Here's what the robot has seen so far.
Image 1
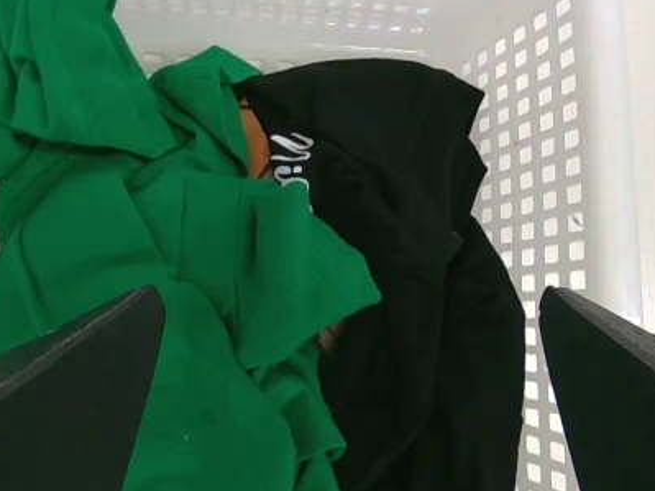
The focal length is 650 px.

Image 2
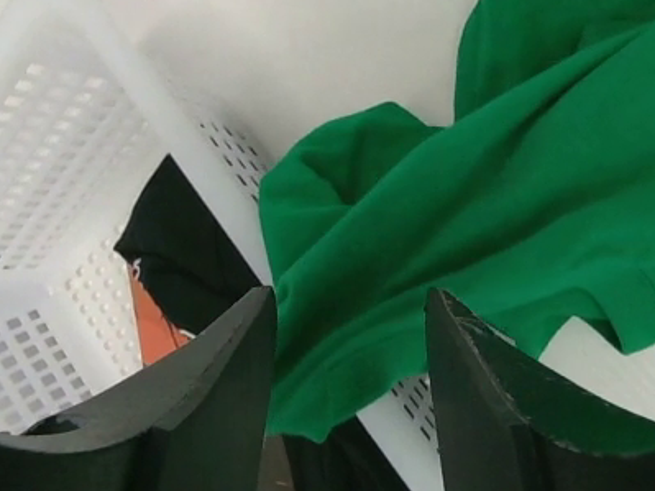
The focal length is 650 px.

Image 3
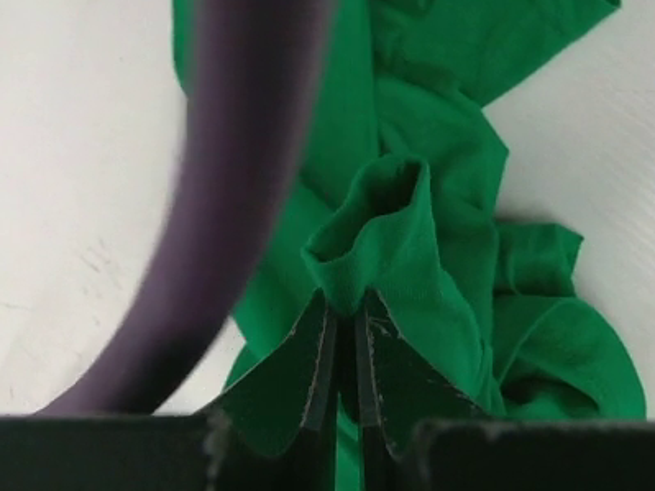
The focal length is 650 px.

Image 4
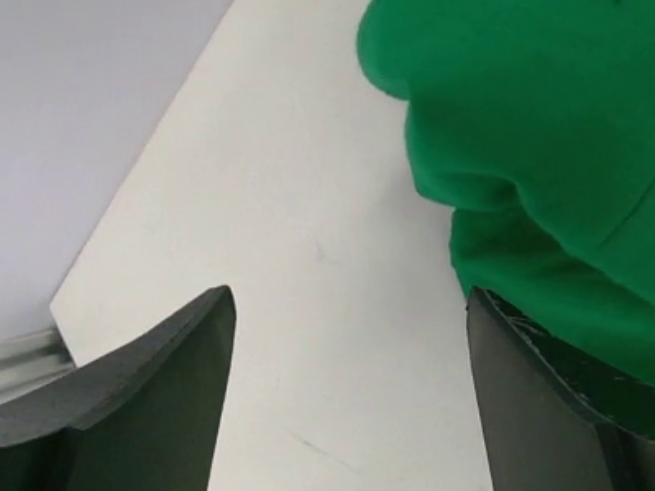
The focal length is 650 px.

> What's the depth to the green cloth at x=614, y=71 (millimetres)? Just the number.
146
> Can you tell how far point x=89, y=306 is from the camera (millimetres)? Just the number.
421
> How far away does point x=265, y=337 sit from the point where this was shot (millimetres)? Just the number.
310
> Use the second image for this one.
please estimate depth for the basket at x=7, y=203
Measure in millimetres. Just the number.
342
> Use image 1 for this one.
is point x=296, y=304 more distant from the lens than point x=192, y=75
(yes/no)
no
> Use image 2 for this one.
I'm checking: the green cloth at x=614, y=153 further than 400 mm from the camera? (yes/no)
no
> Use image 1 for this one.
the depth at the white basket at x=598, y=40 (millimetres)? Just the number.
221
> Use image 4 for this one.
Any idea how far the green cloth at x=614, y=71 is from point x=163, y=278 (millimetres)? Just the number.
271
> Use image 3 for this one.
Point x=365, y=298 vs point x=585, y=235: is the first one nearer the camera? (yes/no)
yes
